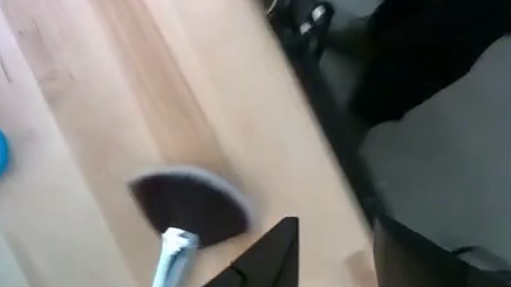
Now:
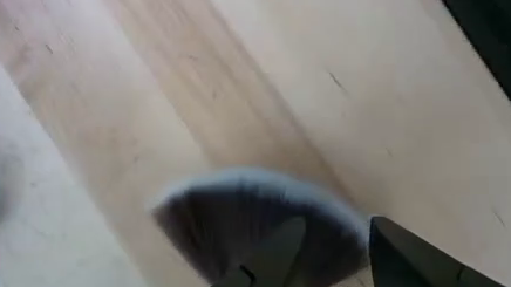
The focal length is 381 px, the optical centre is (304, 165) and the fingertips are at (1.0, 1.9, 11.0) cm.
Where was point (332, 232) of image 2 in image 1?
[233, 208]
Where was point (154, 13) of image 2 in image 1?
[146, 68]
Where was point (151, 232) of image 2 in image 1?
[123, 197]
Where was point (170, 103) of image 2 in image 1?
[145, 121]
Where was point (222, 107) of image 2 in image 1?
[177, 129]
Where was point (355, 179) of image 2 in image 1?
[246, 180]
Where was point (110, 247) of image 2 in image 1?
[89, 204]
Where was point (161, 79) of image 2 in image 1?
[142, 106]
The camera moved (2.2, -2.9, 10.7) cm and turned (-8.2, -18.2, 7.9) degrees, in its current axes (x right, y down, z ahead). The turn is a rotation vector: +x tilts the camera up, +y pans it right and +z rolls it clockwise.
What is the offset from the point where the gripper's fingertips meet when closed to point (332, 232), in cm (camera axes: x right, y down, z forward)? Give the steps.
Match in image 1: (233, 208)
Lens distortion: small
Without the rotation = (233, 208) rotated by (8.2, 18.2, -7.9) degrees = (358, 154)
Disparity in y = 154 - 232 = -78 px
Pixels from centre = 154 - 165 = -11 px
Depth = (focal length * move down - pixels from centre * move ahead) / disparity = (381 * (-2.9) - (-11) * 10.7) / (-78) = (-1104.9 - (-117.7)) / (-78) = -987.2 / (-78) = 12.7 cm
Right of the camera = (x - centre x) * depth / focal length = (332 - 304) * 12.7 / 381 = 0.9 cm
Down from the camera = (y - centre y) * depth / focal length = (232 - 165) * 12.7 / 381 = 2.2 cm
From the fingertips = (right, down, depth) - fingertips = (0.9, 2.2, 12.7) - (1.0, 1.9, 11.0) = (-0.1, 0.3, 1.7) cm
Would the fingertips close on that exact spot? maybe
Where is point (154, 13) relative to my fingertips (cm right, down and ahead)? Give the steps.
Match in image 1: (146, 68)
Lens distortion: small
Without the rotation = (146, 68) rotated by (8.2, 18.2, -7.9) degrees = (257, 32)
Disparity in x = 257 - 154 = 103 px
Pixels from centre = 257 - 304 = -47 px
Depth = (focal length * move right - pixels from centre * move ahead) / disparity = (381 * 2.2 - (-47) * 10.7) / 103 = (838.2 - (-502.9)) / 103 = 1341.1 / 103 = 13.0 cm
Right of the camera = (x - centre x) * depth / focal length = (154 - 304) * 13.0 / 381 = -5.1 cm
Down from the camera = (y - centre y) * depth / focal length = (13 - 165) * 13.0 / 381 = -5.2 cm
From the fingertips = (right, down, depth) - fingertips = (-5.1, -5.2, 13.0) - (1.0, 1.9, 11.0) = (-6.1, -7.1, 2.0) cm
Would the fingertips close on that exact spot? no
